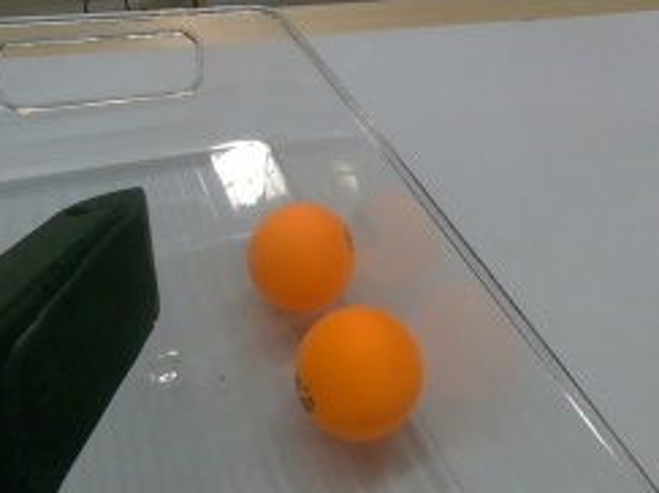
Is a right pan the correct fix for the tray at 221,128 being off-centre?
no
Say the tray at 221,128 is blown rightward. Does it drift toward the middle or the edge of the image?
the middle
